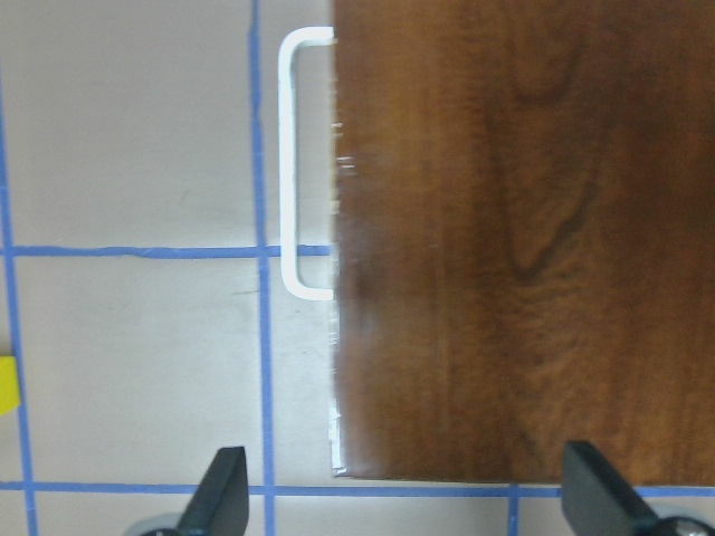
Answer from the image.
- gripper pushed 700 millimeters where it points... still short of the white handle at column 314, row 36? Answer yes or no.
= no
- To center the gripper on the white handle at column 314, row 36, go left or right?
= left
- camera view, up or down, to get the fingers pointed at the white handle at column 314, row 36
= up
